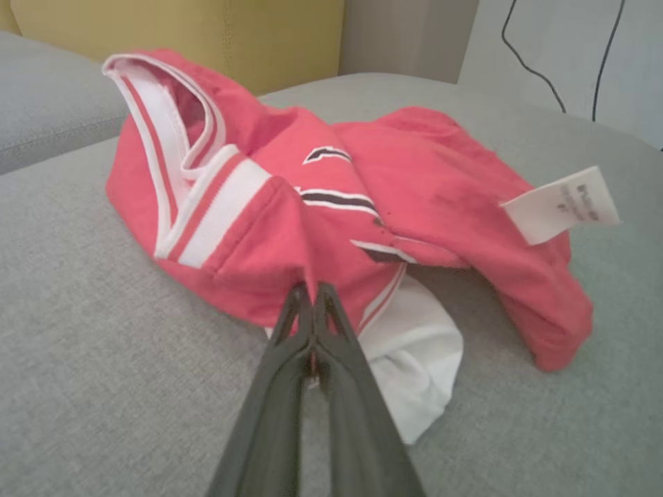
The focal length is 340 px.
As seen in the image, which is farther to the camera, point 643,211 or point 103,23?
point 103,23

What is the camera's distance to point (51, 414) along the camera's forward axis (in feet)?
0.345

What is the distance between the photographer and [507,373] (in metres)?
0.146

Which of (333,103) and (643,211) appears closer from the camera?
(643,211)

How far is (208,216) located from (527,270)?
11.6 cm

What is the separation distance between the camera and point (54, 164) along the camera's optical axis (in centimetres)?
24.8

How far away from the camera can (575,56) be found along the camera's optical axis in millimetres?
679

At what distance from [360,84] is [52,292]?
44.7 cm

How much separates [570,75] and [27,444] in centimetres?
92.6

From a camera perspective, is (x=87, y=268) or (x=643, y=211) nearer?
(x=87, y=268)

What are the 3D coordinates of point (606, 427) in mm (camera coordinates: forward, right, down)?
(139, 115, 75)

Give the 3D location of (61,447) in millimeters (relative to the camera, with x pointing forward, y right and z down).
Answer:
(99, -88, 65)

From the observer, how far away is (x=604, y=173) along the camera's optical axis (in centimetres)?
31.7

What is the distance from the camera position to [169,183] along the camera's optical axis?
149 mm

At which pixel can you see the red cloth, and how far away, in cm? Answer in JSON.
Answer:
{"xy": [256, 234], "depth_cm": 10.3}

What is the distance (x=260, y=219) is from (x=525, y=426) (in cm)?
12.8

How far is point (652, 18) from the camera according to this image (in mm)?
580

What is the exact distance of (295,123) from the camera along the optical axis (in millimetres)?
186
